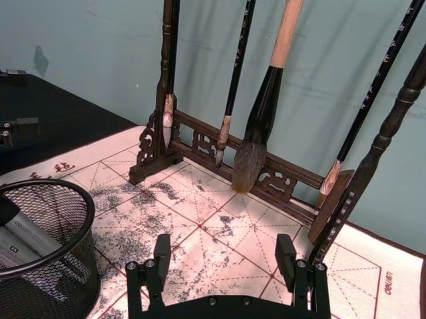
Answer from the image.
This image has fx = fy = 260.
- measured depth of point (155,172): 388 millimetres
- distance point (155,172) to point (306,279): 293 millimetres
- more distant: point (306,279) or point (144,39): point (144,39)
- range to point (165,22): 291 millimetres
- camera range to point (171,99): 314 millimetres
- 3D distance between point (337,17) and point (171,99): 210 millimetres
